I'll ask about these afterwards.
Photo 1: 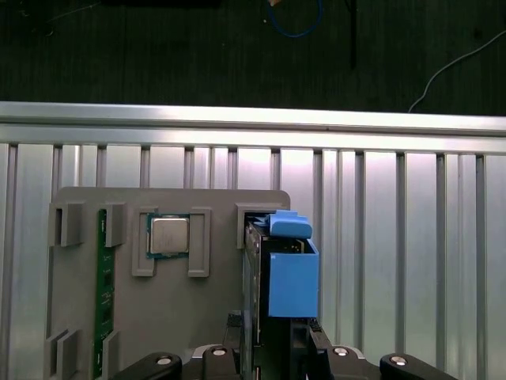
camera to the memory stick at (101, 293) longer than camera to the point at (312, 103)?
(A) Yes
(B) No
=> (B)
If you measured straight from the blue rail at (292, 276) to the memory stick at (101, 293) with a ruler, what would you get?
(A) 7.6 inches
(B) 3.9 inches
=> (A)
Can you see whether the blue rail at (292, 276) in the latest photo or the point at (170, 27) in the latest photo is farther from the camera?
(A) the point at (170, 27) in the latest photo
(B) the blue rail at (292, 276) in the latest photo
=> (A)
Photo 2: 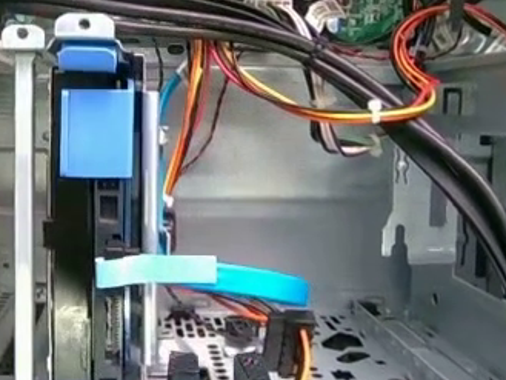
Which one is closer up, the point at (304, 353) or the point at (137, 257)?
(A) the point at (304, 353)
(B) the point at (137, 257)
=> (B)
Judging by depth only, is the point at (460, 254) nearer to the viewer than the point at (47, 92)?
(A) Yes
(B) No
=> (B)
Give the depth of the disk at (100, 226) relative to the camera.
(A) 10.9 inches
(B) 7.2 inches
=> (B)
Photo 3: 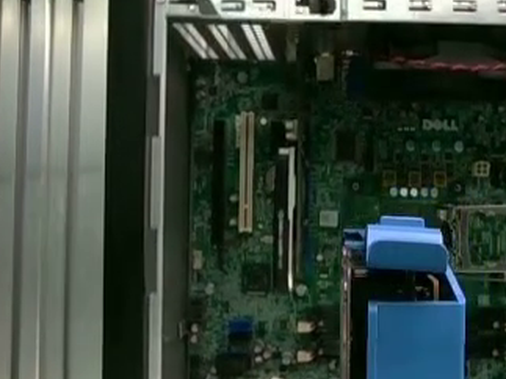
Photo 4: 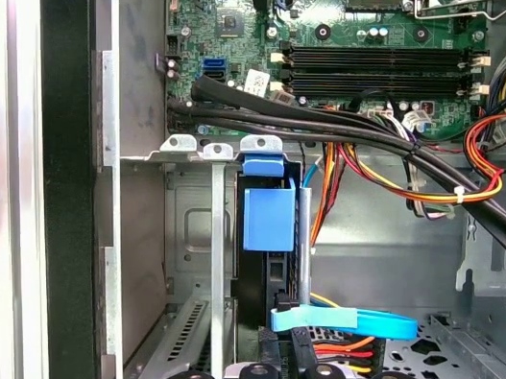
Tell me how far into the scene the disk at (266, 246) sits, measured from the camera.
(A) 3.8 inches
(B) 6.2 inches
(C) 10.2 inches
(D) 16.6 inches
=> (B)
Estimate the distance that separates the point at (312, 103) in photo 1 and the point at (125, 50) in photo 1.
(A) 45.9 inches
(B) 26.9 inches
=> (B)
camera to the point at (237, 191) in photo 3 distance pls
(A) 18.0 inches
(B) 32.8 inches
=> (A)
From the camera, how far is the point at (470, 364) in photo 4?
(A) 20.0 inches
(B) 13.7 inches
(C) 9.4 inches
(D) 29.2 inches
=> (C)
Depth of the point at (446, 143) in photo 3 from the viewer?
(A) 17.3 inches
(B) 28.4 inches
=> (A)
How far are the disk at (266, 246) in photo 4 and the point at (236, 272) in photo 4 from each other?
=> 0.8 inches.
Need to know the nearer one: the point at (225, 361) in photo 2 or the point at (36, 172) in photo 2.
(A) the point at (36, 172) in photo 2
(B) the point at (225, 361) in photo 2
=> (A)
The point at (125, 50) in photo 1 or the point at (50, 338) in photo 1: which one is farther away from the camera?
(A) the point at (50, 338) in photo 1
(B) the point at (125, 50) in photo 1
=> (B)
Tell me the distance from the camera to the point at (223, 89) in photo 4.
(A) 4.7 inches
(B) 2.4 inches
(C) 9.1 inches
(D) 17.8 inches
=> (C)
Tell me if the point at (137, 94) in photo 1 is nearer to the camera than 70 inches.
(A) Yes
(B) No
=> (A)
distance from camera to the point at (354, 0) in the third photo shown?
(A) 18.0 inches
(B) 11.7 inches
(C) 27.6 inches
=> (B)
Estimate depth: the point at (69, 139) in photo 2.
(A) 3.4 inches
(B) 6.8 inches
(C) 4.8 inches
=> (B)
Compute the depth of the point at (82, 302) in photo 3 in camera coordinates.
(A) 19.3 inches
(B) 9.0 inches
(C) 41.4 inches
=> (A)
